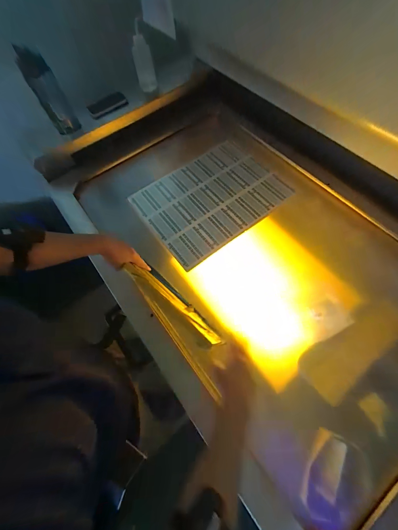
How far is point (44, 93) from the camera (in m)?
0.768
